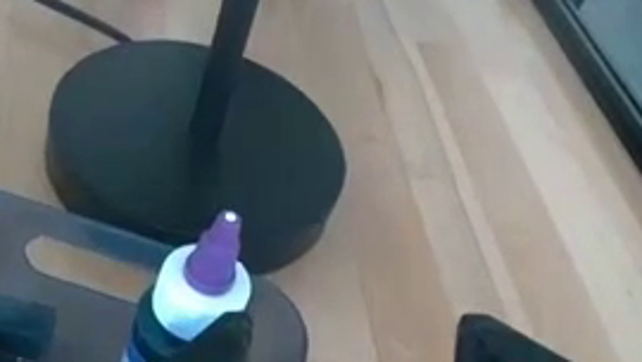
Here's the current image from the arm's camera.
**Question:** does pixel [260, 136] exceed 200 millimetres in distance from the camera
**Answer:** yes

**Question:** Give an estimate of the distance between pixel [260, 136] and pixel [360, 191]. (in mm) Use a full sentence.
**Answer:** The estimated distance from pixel [360, 191] to pixel [260, 136] is 70 millimetres.

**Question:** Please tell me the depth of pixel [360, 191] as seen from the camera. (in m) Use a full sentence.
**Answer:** In this image, the depth of pixel [360, 191] is roughly 0.434 metres.

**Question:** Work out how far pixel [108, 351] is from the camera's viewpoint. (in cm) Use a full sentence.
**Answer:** Pixel [108, 351] lies at roughly 28.2 centimetres from the camera.

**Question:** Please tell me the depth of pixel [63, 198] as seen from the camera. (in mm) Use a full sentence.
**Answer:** The distance from the camera to pixel [63, 198] is 352 millimetres.

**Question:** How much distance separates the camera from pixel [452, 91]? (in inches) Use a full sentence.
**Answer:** In camera coordinates, pixel [452, 91] has a depth of 21.5 inches.

